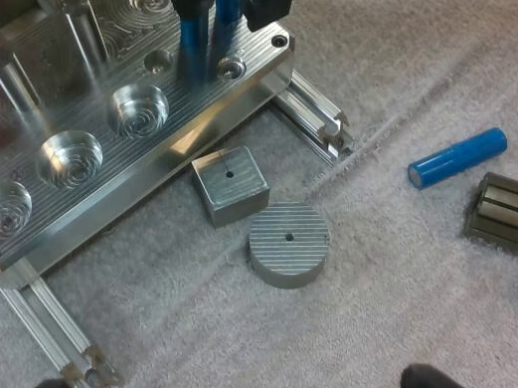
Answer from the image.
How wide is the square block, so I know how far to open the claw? Close to 4.2 cm.
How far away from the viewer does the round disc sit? That's 37.2 cm.
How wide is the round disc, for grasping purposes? About 4.9 cm, judging by the image.
